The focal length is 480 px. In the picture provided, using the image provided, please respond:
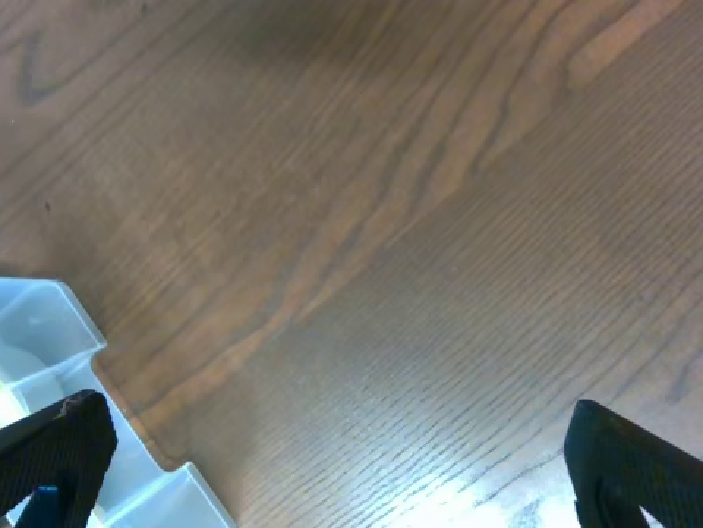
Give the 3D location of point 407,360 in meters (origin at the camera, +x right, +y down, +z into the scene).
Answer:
(0.036, 0.062, 0.307)

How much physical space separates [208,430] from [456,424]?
0.554 feet

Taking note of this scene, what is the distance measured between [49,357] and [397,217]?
270 mm

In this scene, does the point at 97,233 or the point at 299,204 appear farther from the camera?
the point at 97,233

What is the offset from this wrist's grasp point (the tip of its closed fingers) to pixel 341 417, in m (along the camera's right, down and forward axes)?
(-0.003, 0.067, 0.220)

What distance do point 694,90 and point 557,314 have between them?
5.91 inches

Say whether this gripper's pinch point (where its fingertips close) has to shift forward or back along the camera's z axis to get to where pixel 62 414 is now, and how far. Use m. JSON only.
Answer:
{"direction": "back", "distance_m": 0.017}

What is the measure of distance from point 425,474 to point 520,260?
5.89 inches

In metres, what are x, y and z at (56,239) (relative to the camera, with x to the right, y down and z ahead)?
(-0.218, -0.018, 0.339)

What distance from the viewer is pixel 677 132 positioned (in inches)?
11.04

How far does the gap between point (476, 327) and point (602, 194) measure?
0.357 ft

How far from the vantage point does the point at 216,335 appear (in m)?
0.325

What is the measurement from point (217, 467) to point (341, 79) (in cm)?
27.6

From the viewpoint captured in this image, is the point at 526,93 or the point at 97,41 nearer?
the point at 526,93

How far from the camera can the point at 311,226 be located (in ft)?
1.024

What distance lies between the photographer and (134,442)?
13.17 inches

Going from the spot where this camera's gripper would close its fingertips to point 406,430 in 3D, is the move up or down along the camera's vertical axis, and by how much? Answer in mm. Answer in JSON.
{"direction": "down", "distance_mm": 73}

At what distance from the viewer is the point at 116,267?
33.3 centimetres

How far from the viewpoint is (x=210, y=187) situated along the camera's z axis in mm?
321

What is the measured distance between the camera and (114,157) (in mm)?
330

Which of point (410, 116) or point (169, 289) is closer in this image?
point (410, 116)

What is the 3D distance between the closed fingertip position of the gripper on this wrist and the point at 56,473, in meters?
0.049

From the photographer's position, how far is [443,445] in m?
0.306

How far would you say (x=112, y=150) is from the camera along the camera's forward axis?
0.331 meters

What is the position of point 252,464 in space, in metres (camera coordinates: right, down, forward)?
(-0.068, 0.138, 0.325)
